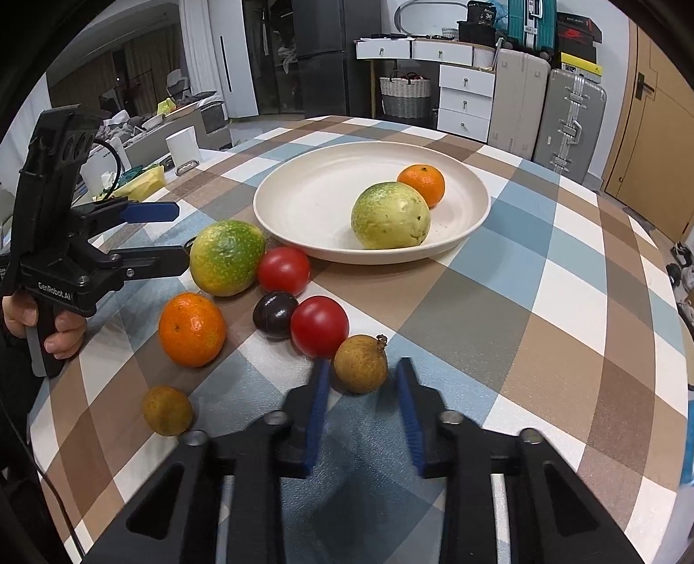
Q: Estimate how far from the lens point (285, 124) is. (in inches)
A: Approx. 89.9 in
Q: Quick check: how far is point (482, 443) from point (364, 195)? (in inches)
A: Approx. 5.5 in
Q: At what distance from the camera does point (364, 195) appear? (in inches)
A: Approx. 6.2 in
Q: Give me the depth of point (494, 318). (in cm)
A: Approx. 14.5 cm
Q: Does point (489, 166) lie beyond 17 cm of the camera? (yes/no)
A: Yes
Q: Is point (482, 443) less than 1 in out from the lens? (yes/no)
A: No
